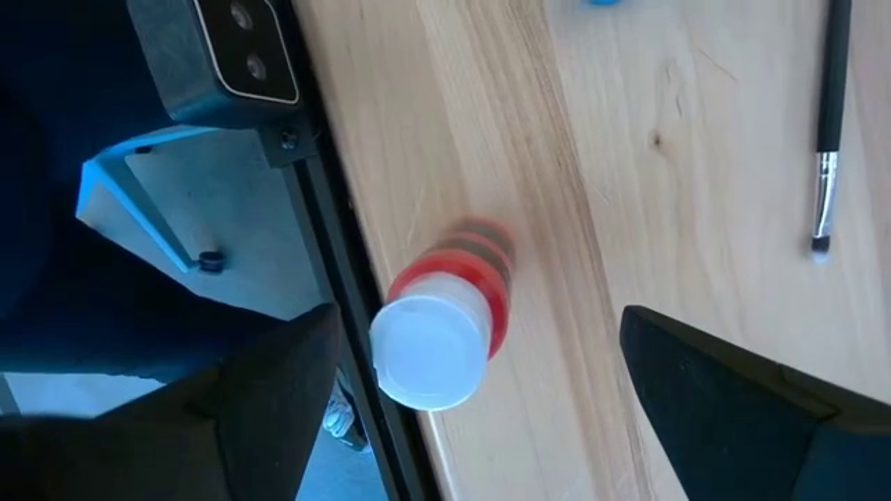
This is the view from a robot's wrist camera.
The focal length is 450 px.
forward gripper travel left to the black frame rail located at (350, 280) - 9.1 cm
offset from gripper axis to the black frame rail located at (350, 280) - left: 5.3 cm, then down: 3.0 cm
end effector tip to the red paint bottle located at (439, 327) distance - 1.7 cm
